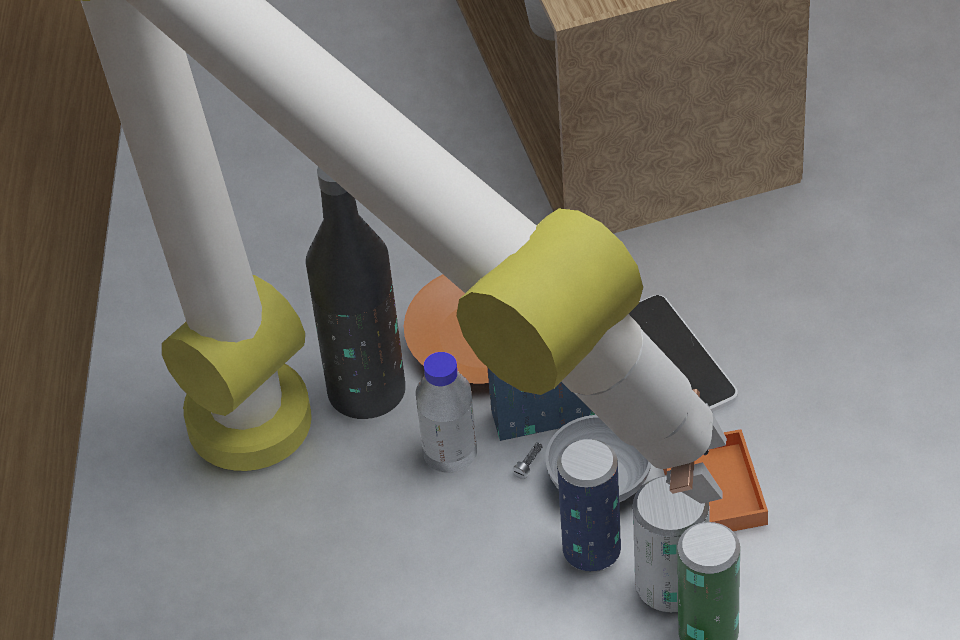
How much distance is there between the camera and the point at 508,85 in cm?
280.2

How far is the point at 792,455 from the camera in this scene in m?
2.464

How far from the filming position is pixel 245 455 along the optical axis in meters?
2.470

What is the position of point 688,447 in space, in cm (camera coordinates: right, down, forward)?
(15.4, 9.4, 195.7)

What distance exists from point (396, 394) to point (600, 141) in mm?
315

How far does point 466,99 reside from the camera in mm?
2803

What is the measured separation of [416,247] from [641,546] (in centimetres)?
49.9

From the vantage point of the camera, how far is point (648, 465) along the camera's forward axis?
2420 millimetres

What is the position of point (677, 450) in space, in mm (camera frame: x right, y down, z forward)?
(146, 96, 1958)

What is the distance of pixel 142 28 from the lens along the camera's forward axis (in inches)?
84.45

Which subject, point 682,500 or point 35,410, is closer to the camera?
point 682,500

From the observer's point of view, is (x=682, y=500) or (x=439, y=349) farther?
(x=439, y=349)

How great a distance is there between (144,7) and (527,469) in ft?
2.092

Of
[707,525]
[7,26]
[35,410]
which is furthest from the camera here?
[7,26]

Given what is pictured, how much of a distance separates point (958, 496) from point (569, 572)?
0.364m

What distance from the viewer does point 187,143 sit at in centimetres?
223.6

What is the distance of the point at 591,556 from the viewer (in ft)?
7.770
